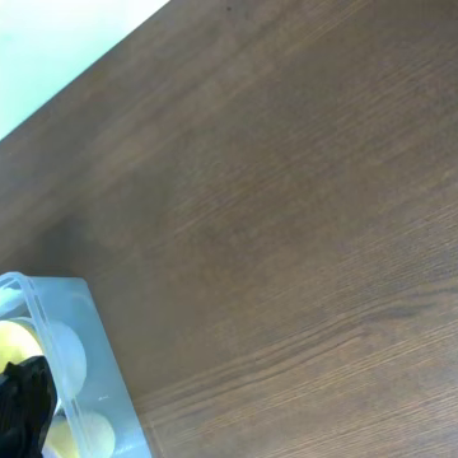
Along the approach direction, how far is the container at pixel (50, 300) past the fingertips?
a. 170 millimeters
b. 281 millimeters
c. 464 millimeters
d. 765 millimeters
b. 281 millimeters

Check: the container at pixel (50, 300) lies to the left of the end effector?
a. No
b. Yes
b. Yes

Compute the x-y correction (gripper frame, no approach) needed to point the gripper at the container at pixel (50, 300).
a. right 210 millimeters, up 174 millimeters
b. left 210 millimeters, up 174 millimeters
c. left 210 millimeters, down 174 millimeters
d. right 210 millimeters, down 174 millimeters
c. left 210 millimeters, down 174 millimeters

